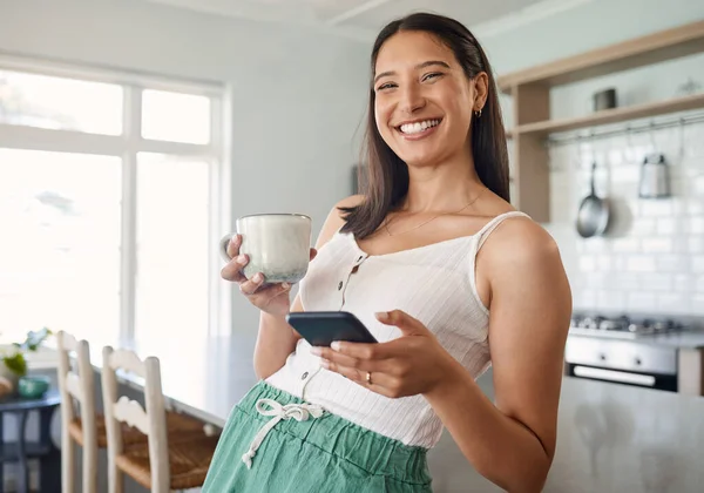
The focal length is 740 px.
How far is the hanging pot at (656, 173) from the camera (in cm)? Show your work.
Edge pixels: (655, 153), (655, 198)
Physical size ≈ 23.4 cm
Apparent size = 198 − 153 = 45 px
Depth = focal length × physical size ÷ apparent size = 740 × 23.4 ÷ 45 = 384.8 cm
